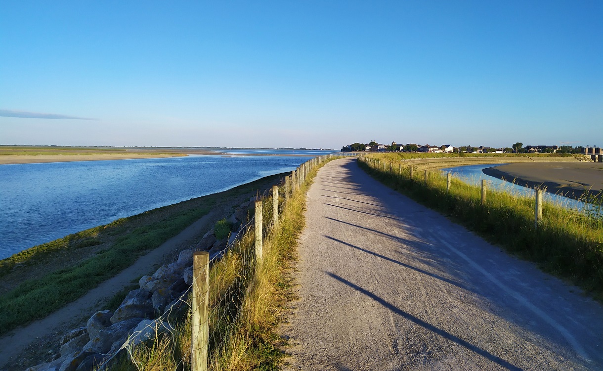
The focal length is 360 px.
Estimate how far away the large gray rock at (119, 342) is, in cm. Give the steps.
Edges: (129, 332), (107, 353)
Physical size ≈ 41.5 cm
Size in the image = sqrt((129 - 107)^2 + (353 - 332)^2) = 30 px
Depth = focal length * physical size / size in the image = 360 * 41.5 / 30 = 498.0 cm
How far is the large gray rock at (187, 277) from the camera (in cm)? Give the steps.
Edges: (189, 266), (189, 286)
Physical size ≈ 37.8 cm
Size in the image = 286 - 266 = 20 px
Depth = focal length * physical size / size in the image = 360 * 37.8 / 20 = 680.4 cm
